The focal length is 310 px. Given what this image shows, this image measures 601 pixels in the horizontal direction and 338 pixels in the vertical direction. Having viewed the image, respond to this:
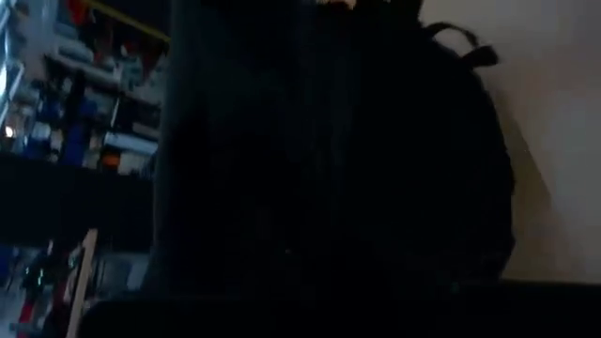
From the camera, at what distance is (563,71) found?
0.624ft

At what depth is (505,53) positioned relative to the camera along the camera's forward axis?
0.720 feet

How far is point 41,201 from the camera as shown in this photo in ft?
8.769

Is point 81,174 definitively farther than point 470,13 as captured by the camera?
Yes

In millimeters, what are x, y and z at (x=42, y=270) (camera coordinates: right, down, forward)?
(-2027, 770, 2344)

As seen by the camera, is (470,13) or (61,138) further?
(61,138)

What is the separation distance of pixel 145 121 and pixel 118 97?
1.201 feet

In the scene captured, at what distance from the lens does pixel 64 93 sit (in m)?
3.068

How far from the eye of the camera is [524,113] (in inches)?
7.92

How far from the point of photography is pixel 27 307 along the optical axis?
2.271 m

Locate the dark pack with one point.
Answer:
[328, 161]

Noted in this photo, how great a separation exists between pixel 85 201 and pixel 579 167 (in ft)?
11.609

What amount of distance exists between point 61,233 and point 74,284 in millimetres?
767

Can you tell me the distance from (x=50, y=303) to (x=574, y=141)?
123.13 inches

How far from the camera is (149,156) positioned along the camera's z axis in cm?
363.9

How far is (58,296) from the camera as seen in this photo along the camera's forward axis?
2239 millimetres

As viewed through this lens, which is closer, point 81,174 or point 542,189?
point 542,189

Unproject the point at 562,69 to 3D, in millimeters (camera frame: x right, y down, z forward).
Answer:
(165, -65, 191)
